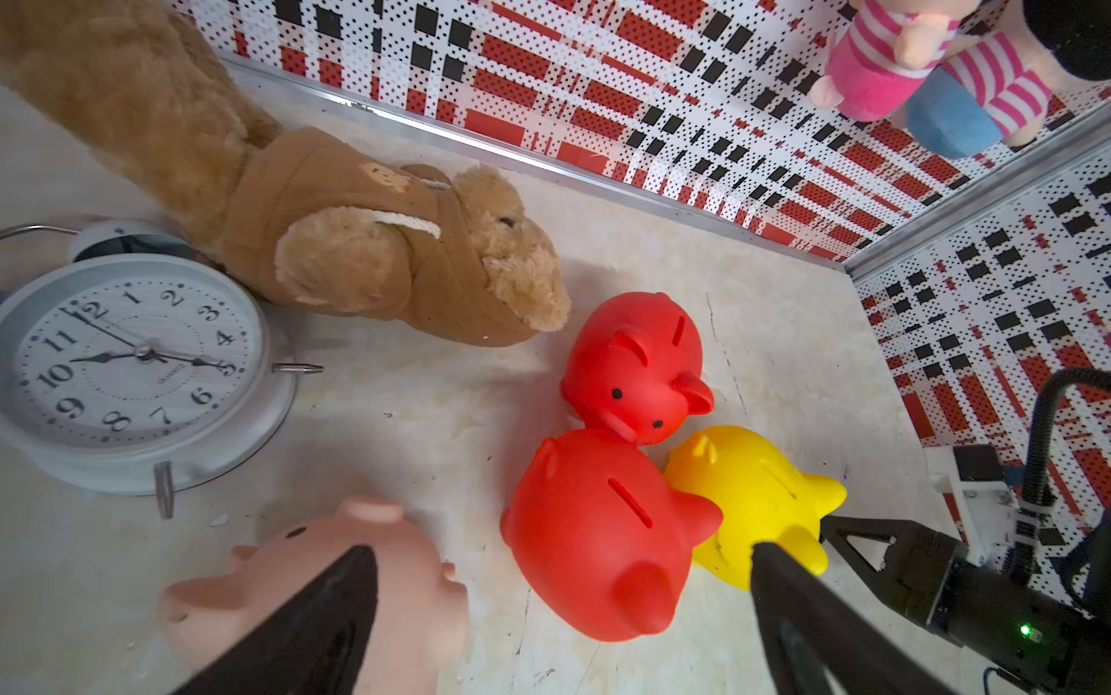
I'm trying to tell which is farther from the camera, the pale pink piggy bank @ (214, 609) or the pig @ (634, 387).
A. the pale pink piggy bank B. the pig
B
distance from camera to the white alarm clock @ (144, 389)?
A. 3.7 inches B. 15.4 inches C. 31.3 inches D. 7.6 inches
D
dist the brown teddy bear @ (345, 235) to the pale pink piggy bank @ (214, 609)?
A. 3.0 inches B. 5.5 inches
B
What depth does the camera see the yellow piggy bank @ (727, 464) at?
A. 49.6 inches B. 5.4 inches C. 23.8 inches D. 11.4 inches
D
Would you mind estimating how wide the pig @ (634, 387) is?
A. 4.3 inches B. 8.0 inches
A
